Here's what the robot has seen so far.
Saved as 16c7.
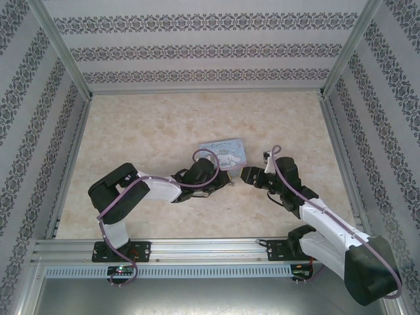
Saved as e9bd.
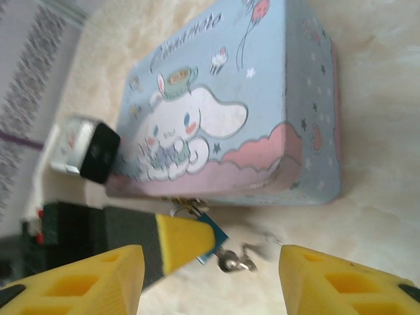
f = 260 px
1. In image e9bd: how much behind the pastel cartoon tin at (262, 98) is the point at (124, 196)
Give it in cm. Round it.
8 cm
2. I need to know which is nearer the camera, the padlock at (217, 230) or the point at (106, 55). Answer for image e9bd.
The padlock at (217, 230)
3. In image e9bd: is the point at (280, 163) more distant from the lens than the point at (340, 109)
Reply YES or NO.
NO
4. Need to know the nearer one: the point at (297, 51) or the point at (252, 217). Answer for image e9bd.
The point at (297, 51)
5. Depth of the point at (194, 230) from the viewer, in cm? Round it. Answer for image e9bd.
16 cm
